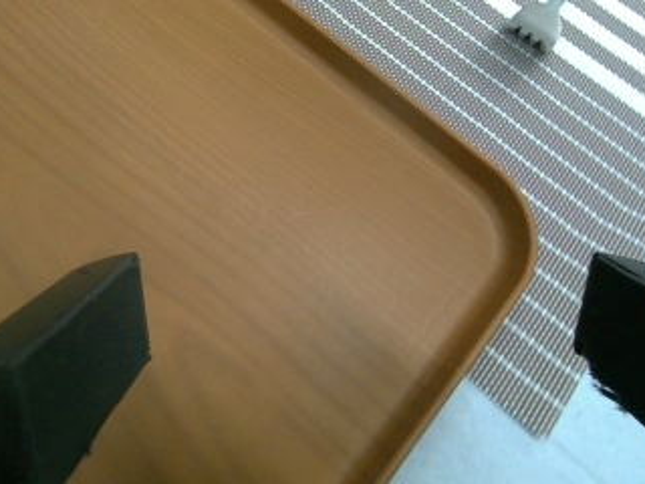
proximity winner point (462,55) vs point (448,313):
Point (448,313)
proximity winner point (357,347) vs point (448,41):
Point (357,347)
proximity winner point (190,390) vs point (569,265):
Point (190,390)
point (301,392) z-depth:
13.9 centimetres
